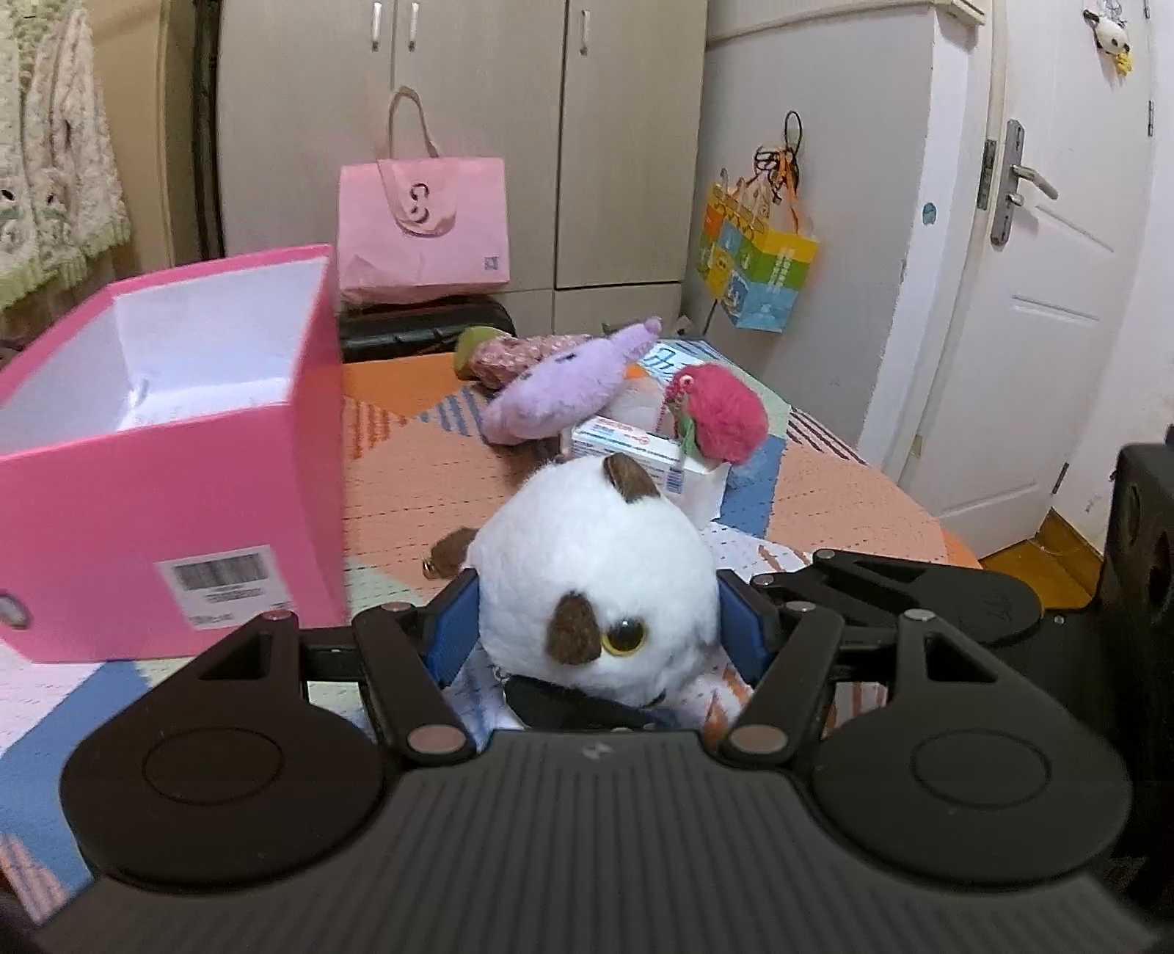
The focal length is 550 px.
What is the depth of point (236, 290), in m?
0.351
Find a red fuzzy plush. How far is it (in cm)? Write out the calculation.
Location: (727, 412)
Endpoints: (673, 377), (756, 448)
Apparent size = √((756 − 673)² + (448 − 377)²) = 109 px
Physical size ≈ 5.7 cm
Distance = focal length × physical size / apparent size = 550 × 5.7 / 109 = 28.8 cm
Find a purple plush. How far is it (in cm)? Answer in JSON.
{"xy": [564, 389], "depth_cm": 28.1}
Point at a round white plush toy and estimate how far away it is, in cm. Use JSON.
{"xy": [596, 577], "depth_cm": 12.8}
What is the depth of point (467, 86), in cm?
88.8
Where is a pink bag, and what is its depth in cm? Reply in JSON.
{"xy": [422, 227], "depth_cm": 90.4}
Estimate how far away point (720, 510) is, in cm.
30.6
